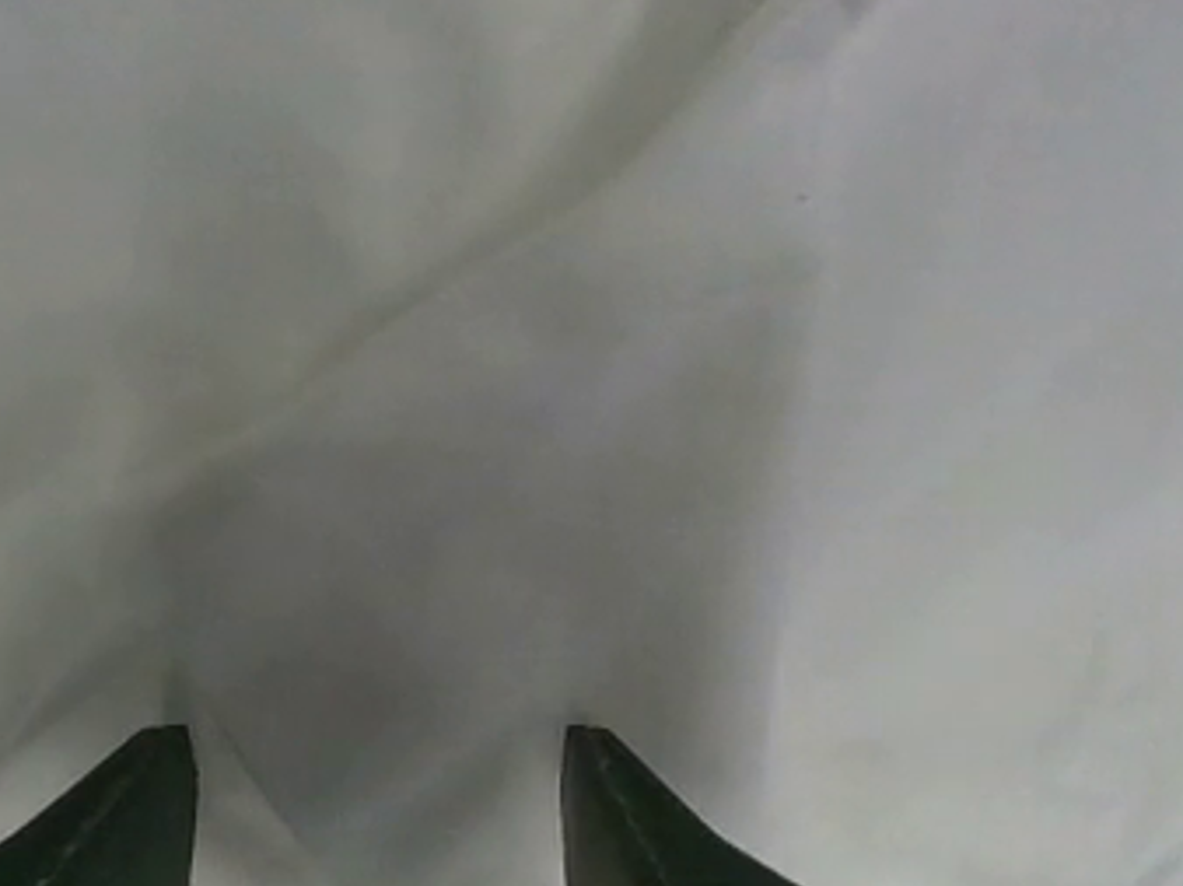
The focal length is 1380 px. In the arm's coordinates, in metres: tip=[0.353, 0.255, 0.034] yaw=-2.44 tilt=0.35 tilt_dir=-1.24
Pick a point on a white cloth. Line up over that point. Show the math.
White cloth: pixel (820, 257)
Going straight down, the gripper lands at: (359, 675)
Error right in the image ≈ 0.050 m
Error up in the image ≈ 0.048 m
Image right, in the arm's axes = (cos(yaw), sin(yaw)) = (cos(-2.44), sin(-2.44)) = (-0.764, -0.645)
Image up, in the arm's axes = (-sin(yaw), cos(yaw)) = (0.645, -0.764)
Move = error right * image right + error up * image up = 0.050 * (-0.764, -0.645) + 0.048 * (0.645, -0.764) = (-0.007, -0.069) m
New position = tip + move = (0.353, 0.255) + (-0.007, -0.069) = (0.346, 0.186) m
Length of the move = sqrt((-0.007)^2 + (-0.069)^2) = 0.069 m
Lined up already (within 0.02 m)? 0.069 >= 0.02, so no
